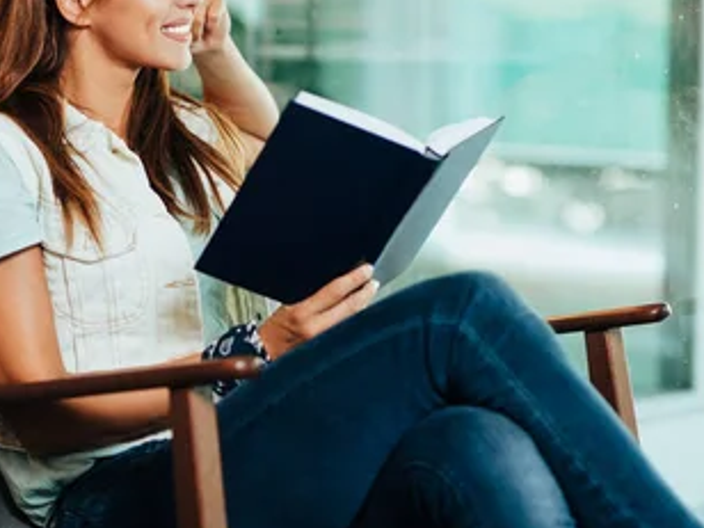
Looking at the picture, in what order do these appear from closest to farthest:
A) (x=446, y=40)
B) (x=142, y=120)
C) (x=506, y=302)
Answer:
(x=506, y=302), (x=142, y=120), (x=446, y=40)

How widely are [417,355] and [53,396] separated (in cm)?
35

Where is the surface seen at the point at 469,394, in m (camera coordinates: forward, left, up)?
(1.74, -0.11, -0.12)

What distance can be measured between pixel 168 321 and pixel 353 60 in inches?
29.7

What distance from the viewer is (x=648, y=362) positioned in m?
2.75

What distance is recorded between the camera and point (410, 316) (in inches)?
68.2

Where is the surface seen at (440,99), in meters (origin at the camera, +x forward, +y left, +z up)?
(2.61, -0.13, 0.24)

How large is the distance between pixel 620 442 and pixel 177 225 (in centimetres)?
61

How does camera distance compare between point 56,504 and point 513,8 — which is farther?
point 513,8

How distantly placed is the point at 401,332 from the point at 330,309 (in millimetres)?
96

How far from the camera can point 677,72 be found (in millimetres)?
2661

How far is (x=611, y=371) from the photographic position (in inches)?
81.0

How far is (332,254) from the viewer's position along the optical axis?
1.78 meters

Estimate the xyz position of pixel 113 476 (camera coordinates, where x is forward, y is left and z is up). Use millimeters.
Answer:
(1856, 246, -218)

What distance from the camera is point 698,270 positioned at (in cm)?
270

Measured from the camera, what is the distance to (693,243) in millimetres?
2697

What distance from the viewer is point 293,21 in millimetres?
2612

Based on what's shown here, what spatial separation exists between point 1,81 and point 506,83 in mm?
889

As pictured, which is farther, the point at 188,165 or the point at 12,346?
the point at 188,165

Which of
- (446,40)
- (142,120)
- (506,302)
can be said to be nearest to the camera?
(506,302)

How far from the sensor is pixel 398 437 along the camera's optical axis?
5.78 feet

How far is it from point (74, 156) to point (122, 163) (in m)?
0.07

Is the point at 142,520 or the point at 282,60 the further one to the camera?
the point at 282,60
